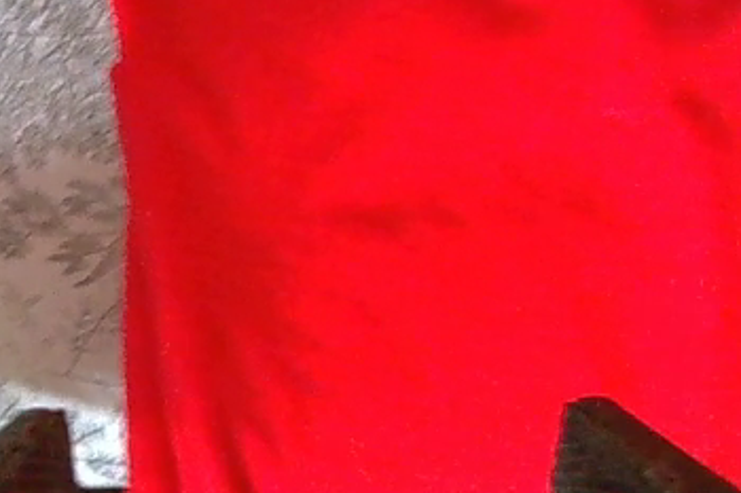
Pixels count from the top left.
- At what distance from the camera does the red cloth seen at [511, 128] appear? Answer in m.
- roughly 0.174 m
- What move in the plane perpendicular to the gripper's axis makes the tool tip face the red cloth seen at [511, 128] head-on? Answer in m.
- right: 0.042 m; up: 0.001 m
